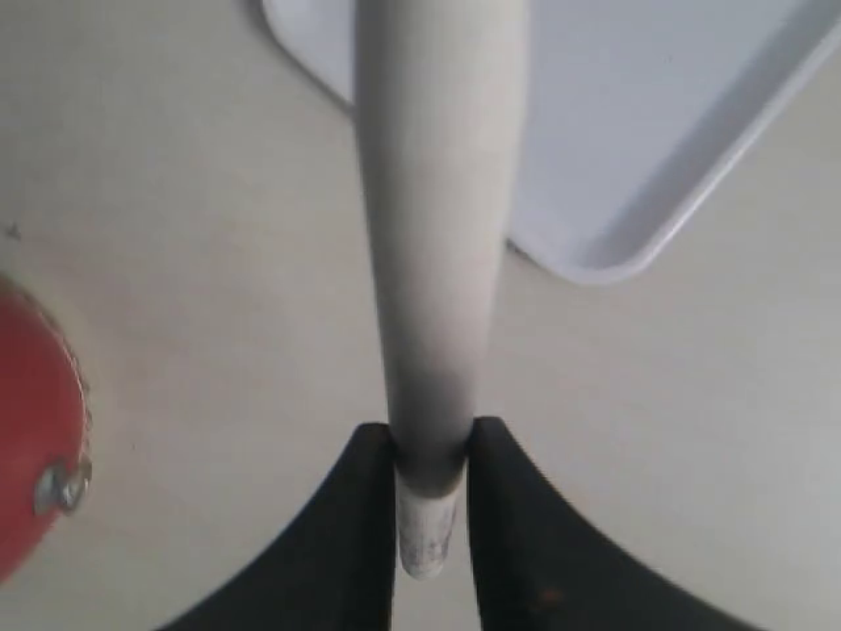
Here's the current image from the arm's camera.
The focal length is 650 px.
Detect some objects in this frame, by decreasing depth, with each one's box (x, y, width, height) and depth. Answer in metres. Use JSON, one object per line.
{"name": "white plastic tray", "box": [264, 0, 577, 284], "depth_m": 0.263}
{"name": "red round object", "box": [0, 279, 85, 303], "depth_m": 0.260}

